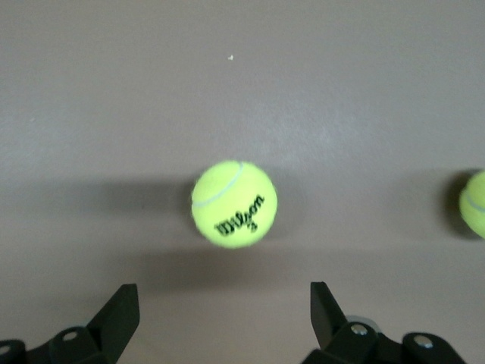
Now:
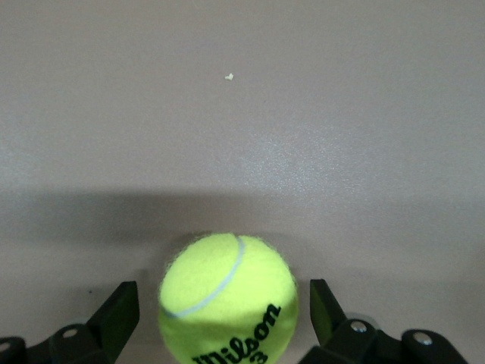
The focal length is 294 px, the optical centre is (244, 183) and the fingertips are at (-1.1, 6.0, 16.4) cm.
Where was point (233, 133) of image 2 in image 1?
[234, 98]
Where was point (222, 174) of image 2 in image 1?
[228, 126]
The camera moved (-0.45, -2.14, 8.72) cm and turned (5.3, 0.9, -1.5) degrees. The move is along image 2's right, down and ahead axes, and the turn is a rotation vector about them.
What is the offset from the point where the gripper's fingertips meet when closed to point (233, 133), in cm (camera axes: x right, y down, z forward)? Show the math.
Same point in image 1: (234, 98)
Lens distortion: small
Corrected for the turn = (234, 98) rotated by (-5.3, -0.9, 1.5) degrees = (231, 126)
Disparity in y = 126 - 133 = -7 px, too small to triangulate
Depth by eye ≈ 17.8 cm
Right of the camera = (x - centre x) * depth / focal length = (233 - 244) * 17.8 / 294 = -0.7 cm
Down from the camera = (y - centre y) * depth / focal length = (133 - 183) * 17.8 / 294 = -3.0 cm
Offset = (right, down, depth) - fingertips = (-0.7, -3.0, 17.8) - (-1.1, 6.0, 16.4) = (0.4, -9.0, 1.4) cm
Between the fingers? no
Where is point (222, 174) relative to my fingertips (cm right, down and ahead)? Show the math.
Same point in image 1: (228, 126)
Lens distortion: small
Corrected for the turn = (228, 126) rotated by (-5.3, -0.9, 1.5) degrees = (225, 153)
Disparity in y = 153 - 174 = -21 px
Pixels from centre = 153 - 183 = -30 px
Depth = (focal length * move down - pixels from centre * move ahead) / disparity = (294 * (-2.14) - (-30) * 8.72) / (-21) = (-629.16 - (-261.6)) / (-21) = -367.56 / (-21) = 17.5 cm
Right of the camera = (x - centre x) * depth / focal length = (222 - 244) * 17.5 / 294 = -1.3 cm
Down from the camera = (y - centre y) * depth / focal length = (174 - 183) * 17.5 / 294 = -0.5 cm
Offset = (right, down, depth) - fingertips = (-1.3, -0.5, 17.5) - (-1.1, 6.0, 16.4) = (-0.2, -6.5, 1.1) cm
Between the fingers? no
